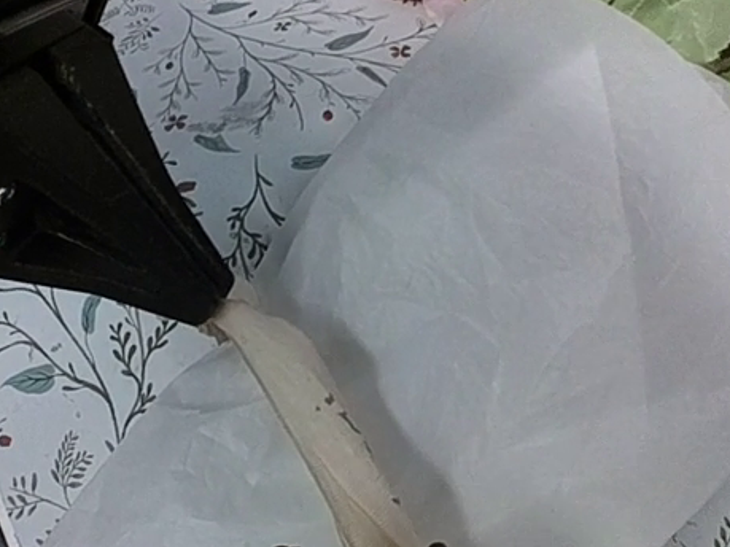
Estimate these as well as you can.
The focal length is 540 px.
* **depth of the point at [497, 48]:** 17 centimetres
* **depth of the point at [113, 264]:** 14 centimetres
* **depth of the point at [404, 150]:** 17 centimetres
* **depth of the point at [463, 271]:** 15 centimetres
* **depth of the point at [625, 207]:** 14 centimetres
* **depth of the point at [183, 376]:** 20 centimetres
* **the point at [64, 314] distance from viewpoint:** 23 centimetres
